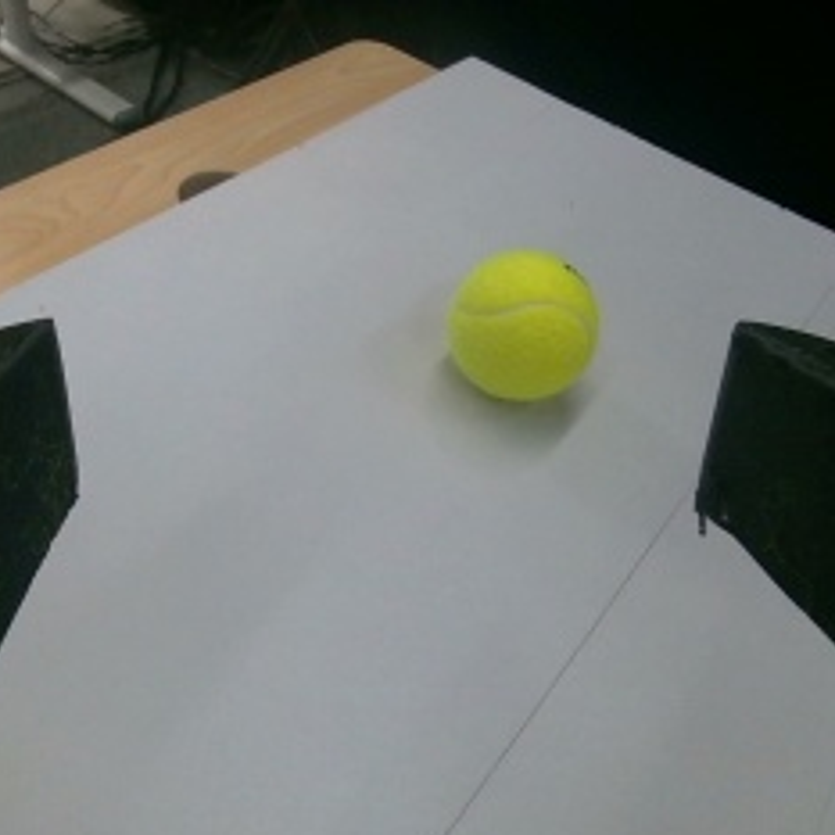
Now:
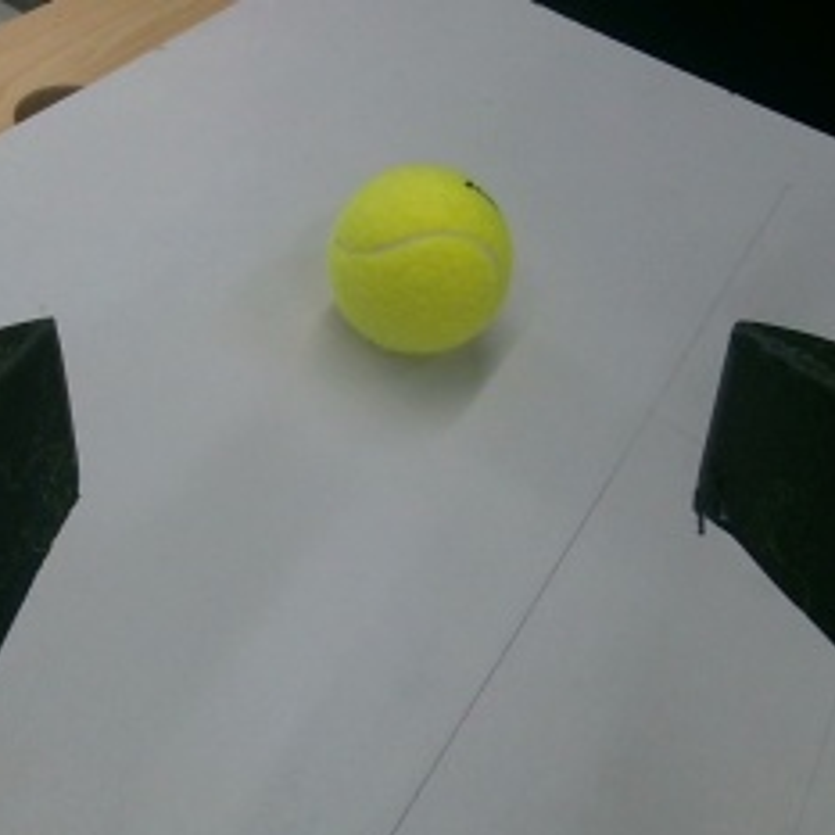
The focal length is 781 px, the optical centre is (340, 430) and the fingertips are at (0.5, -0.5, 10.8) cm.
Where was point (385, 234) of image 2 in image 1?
[500, 301]
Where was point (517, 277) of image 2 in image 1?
[601, 345]
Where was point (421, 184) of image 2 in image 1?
[530, 263]
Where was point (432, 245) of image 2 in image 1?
[538, 311]
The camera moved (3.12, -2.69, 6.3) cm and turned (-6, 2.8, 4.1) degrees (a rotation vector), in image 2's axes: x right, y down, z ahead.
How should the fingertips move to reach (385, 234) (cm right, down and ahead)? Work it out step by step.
Match in image 1: (500, 301)
Lens distortion: small
Corrected for the turn = (500, 301) rotated by (6, -2.8, -4.1) degrees = (451, 207)
Parallax in x = 451 - 385 = 66 px
Pixels from centre = 451 - 340 = 111 px
Depth = (focal length × move right - pixels from centre × move ahead) / parallax = (781 × 3.12 - 111 × 6.3) / 66 = (2436.72 - 699.3) / 66 = 1737.42 / 66 = 26.3 cm
Right of the camera = (x - centre x) × depth / focal length = (385 - 340) × 26.3 / 781 = 1.5 cm
Down from the camera = (y - centre y) × depth / focal length = (234 - 430) × 26.3 / 781 = -6.6 cm
From the fingertips = (right, down, depth) - fingertips = (1.5, -6.6, 26.3) - (0.5, -0.5, 10.8) = (1.0, -6.1, 15.5) cm
Between the fingers? no
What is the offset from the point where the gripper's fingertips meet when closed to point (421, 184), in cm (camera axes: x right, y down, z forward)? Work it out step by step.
Match in image 1: (530, 263)
Lens distortion: small
Corrected for the turn = (530, 263) rotated by (6, -2.8, -4.1) degrees = (479, 165)
Parallax in x = 479 - 421 = 58 px
Pixels from centre = 479 - 340 = 139 px
Depth = (focal length × move right - pixels from centre × move ahead) / parallax = (781 × 3.12 - 139 × 6.3) / 58 = (2436.72 - 875.7) / 58 = 1561.02 / 58 = 26.9 cm
Right of the camera = (x - centre x) × depth / focal length = (421 - 340) × 26.9 / 781 = 2.8 cm
Down from the camera = (y - centre y) × depth / focal length = (184 - 430) × 26.9 / 781 = -8.5 cm
From the fingertips = (right, down, depth) - fingertips = (2.8, -8.5, 26.9) - (0.5, -0.5, 10.8) = (2.3, -8.0, 16.1) cm
Between the fingers? no
